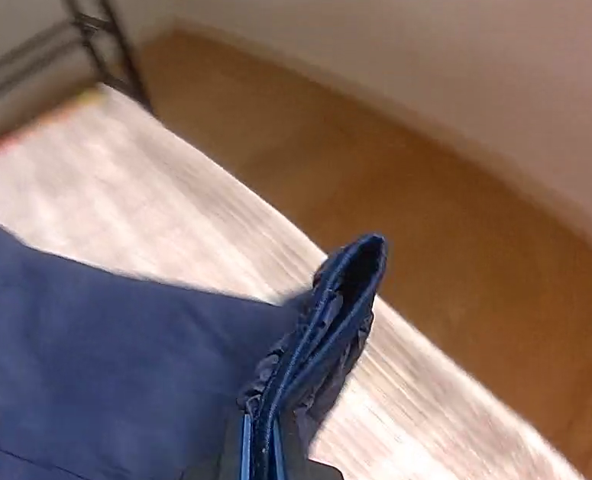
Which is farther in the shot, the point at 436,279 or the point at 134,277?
the point at 436,279

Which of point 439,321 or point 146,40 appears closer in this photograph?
point 439,321

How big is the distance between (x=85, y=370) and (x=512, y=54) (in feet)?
2.378

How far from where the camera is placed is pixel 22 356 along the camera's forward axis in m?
0.252

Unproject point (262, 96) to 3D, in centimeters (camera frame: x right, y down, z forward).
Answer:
(-7.3, -33.7, 107.2)

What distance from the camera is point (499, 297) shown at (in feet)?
2.105

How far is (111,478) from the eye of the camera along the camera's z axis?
0.191 m

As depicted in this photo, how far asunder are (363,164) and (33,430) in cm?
74.5

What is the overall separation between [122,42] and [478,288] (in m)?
0.854

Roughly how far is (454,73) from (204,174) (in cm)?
59.3

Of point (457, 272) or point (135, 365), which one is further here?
point (457, 272)

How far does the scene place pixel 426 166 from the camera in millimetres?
844

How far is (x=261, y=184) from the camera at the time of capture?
33.73 inches

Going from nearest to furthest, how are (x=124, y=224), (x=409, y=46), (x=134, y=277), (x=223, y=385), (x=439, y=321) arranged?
1. (x=223, y=385)
2. (x=134, y=277)
3. (x=124, y=224)
4. (x=439, y=321)
5. (x=409, y=46)

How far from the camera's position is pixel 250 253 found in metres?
0.299

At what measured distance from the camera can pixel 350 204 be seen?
79.6 cm

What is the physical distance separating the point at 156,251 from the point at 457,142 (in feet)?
2.326

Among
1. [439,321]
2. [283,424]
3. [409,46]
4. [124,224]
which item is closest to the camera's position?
[283,424]

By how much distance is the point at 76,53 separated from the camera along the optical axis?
1201 millimetres

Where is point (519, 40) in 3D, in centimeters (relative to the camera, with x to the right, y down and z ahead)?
(34.7, -31.6, 63.1)

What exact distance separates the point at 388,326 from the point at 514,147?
0.658 metres

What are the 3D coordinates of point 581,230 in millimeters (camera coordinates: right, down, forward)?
(491, -31, 708)

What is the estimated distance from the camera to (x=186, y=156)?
1.270 feet
